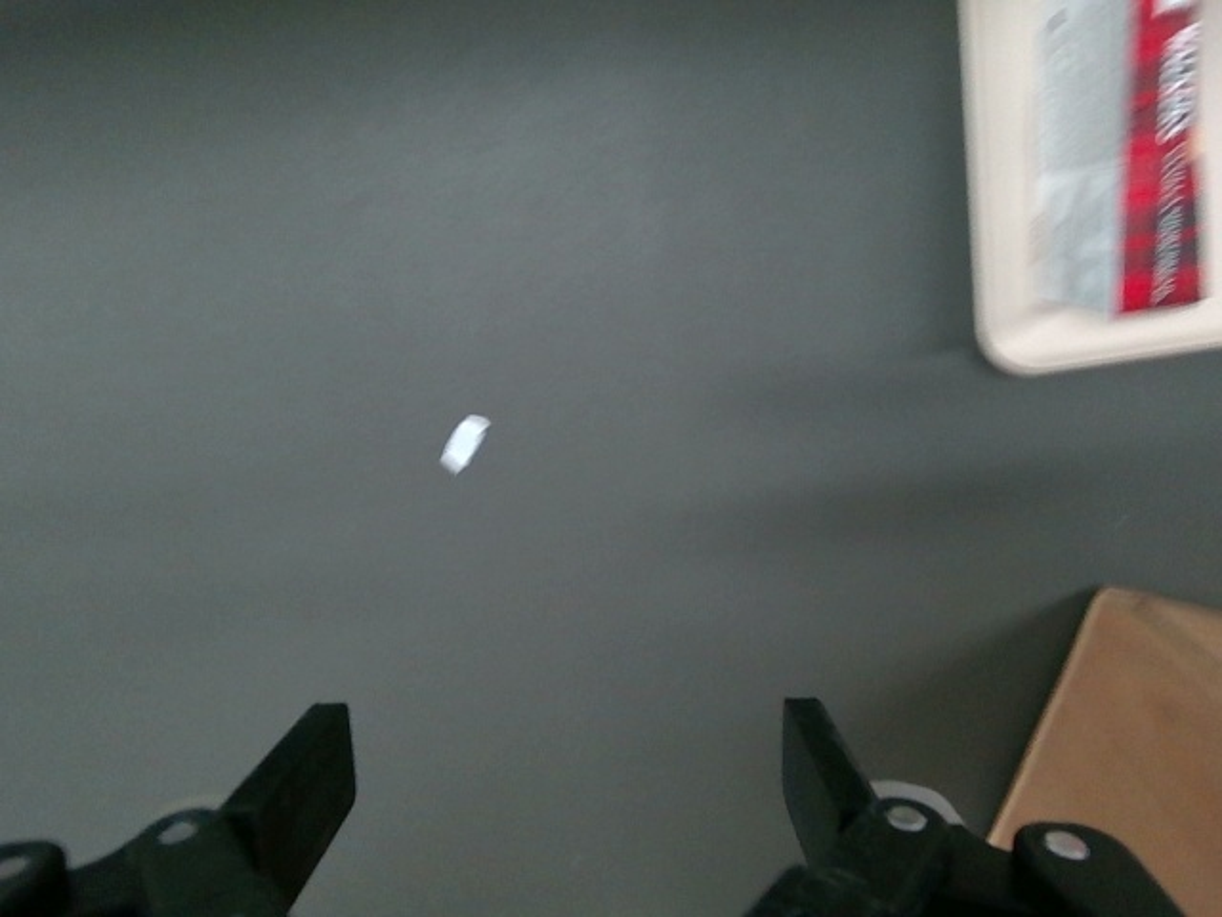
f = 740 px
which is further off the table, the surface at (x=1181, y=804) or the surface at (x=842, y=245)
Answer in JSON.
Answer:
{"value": "surface at (x=1181, y=804)"}
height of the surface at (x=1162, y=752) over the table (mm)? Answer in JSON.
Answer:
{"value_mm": 113}
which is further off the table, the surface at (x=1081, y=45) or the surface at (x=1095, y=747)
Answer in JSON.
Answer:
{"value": "surface at (x=1095, y=747)"}
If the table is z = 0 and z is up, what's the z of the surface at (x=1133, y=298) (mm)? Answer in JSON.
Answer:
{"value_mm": 93}
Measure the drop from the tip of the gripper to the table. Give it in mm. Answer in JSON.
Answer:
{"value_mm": 351}
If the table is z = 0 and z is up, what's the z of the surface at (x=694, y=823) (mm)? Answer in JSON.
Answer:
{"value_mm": 0}
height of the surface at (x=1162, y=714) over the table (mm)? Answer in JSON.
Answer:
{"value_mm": 100}
